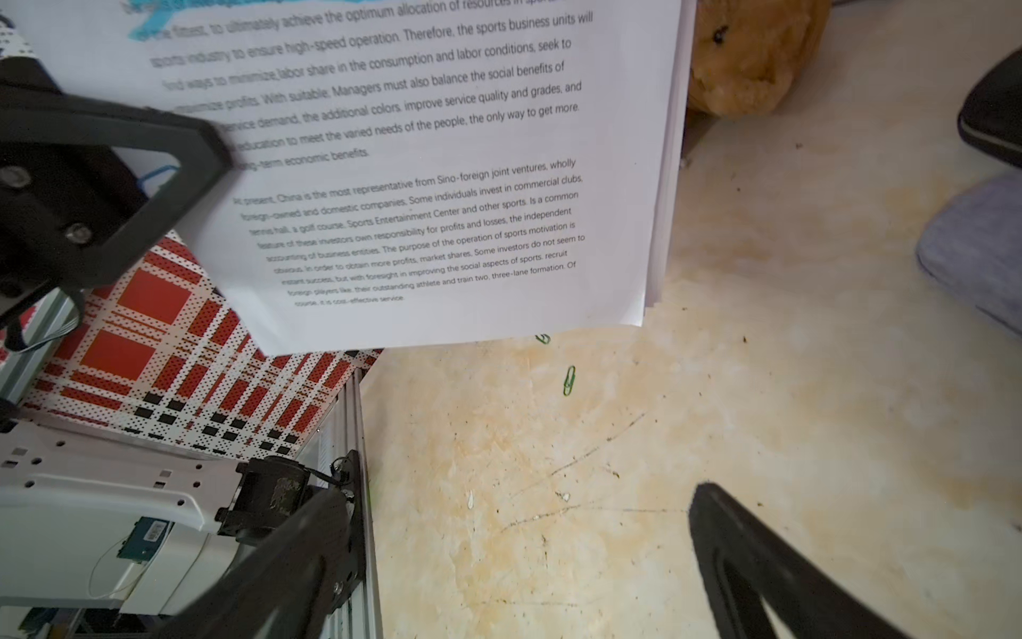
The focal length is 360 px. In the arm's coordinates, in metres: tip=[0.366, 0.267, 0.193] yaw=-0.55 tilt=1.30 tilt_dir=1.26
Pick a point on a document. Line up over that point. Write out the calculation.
Document: at (452, 140)
Going straight down, the gripper lands at: (732, 598)
Offset right in the picture: about 0.010 m (as if seen from straight overhead; perspective puts the point's pixel left of the landing spot)
Offset up in the picture: about 0.113 m
Picture right, in the arm's axes = (cos(yaw), sin(yaw)) = (cos(-0.55), sin(-0.55)) = (0.853, -0.523)
Picture up, in the arm's axes = (-sin(yaw), cos(yaw)) = (0.523, 0.853)
Move = offset right * picture right + offset up * picture up = 0.010 * (0.853, -0.523) + 0.113 * (0.523, 0.853) = (0.068, 0.091) m
New position = tip + move = (0.366, 0.267) + (0.068, 0.091) = (0.434, 0.358) m
Length of the move = sqrt(0.068^2 + 0.091^2) = 0.114 m
Lined up before the move (within 0.02 m)? 0.114 >= 0.02, so no
